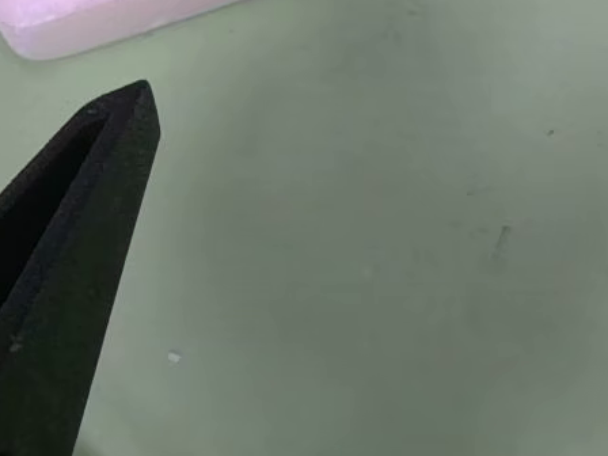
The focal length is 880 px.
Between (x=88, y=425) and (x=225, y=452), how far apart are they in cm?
3.5

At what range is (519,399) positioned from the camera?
221mm

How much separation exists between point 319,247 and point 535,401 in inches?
2.67

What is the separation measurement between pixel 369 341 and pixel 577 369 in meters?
0.053

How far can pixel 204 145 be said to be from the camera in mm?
246

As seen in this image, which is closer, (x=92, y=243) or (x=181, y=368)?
(x=92, y=243)

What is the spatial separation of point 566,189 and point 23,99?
0.153 m

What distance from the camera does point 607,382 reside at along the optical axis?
220 millimetres

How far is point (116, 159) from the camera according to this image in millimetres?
106

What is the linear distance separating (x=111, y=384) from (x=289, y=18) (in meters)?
0.111

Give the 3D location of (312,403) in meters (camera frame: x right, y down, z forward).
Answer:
(0.003, 0.043, 0.226)

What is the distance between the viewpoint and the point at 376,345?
22.8 centimetres

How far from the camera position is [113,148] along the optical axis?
0.344 ft

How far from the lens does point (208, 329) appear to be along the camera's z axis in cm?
23.4

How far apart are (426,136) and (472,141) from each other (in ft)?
0.042

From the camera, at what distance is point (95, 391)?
0.232 meters

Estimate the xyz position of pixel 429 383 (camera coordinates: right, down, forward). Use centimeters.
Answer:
(3.2, 3.9, 22.4)

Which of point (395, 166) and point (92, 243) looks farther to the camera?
point (395, 166)

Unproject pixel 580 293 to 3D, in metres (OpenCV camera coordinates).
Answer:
(0.073, 0.017, 0.226)

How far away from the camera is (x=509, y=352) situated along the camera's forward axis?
0.224 m

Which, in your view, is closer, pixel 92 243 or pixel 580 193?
pixel 92 243
